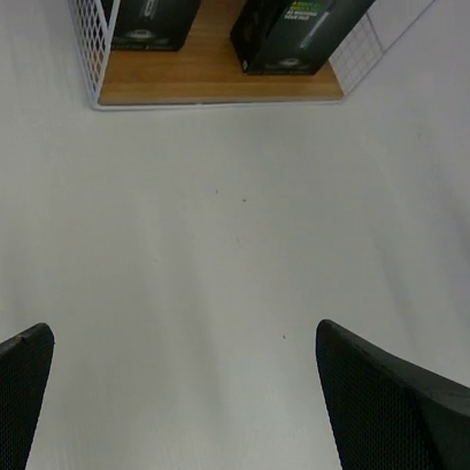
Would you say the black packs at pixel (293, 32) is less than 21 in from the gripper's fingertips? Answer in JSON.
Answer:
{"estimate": true}
